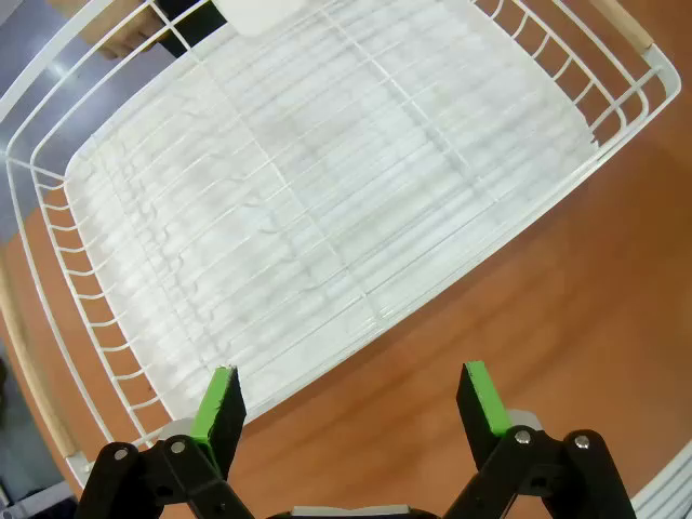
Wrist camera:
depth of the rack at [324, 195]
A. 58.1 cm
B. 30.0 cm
B.
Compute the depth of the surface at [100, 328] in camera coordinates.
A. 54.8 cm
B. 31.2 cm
B.
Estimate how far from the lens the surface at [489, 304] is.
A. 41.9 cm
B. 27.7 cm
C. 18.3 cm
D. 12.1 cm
B.
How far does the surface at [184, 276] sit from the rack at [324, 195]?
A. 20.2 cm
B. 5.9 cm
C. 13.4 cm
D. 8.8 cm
C.
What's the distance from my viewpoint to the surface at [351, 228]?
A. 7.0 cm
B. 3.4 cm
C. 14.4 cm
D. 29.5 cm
D.
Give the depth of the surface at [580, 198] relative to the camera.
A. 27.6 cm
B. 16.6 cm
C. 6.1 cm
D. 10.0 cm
A.
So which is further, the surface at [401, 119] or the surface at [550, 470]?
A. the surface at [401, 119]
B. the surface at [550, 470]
A.
